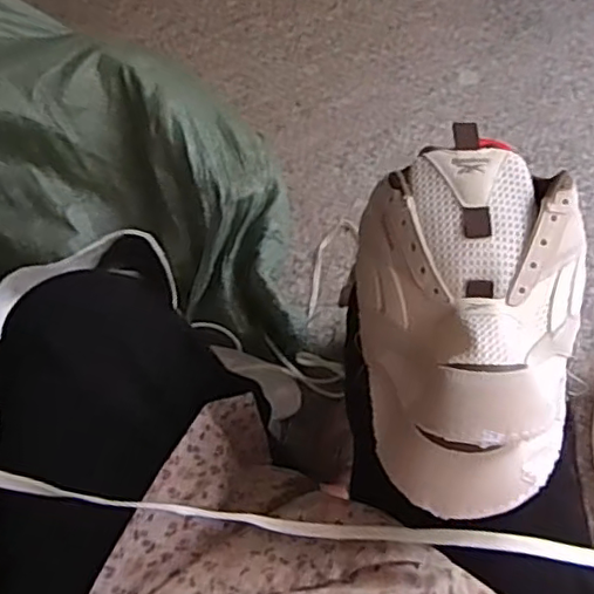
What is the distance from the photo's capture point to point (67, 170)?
84.3 cm

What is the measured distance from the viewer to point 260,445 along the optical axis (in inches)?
23.01

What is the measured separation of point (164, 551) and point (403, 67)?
83.9 cm

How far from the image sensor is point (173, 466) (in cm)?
48.5

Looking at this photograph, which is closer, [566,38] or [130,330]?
[130,330]

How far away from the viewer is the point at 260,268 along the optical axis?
82.7cm

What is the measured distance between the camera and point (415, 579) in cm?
35.4

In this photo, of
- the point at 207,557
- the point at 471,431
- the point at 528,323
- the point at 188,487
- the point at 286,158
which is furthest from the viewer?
the point at 286,158

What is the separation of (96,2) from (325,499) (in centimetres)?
102.0

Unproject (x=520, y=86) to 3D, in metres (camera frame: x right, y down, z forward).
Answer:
(0.348, -0.329, 1.008)

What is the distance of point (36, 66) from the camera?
31.49 inches

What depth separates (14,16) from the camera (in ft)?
2.896

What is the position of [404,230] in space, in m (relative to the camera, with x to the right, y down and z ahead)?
(0.065, -0.040, 0.399)

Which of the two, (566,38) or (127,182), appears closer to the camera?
(127,182)

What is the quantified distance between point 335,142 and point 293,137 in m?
0.065

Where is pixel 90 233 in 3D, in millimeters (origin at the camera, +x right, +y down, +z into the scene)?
(-245, -78, 857)

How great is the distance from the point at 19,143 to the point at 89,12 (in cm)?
45.0

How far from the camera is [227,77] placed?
107.9 cm

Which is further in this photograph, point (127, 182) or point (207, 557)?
point (127, 182)

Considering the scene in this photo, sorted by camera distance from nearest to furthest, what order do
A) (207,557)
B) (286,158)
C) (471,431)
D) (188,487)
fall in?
1. (471,431)
2. (207,557)
3. (188,487)
4. (286,158)

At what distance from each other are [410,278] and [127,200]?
21.32 inches

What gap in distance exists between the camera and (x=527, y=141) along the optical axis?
0.968 metres

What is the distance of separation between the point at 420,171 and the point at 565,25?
32.37 inches
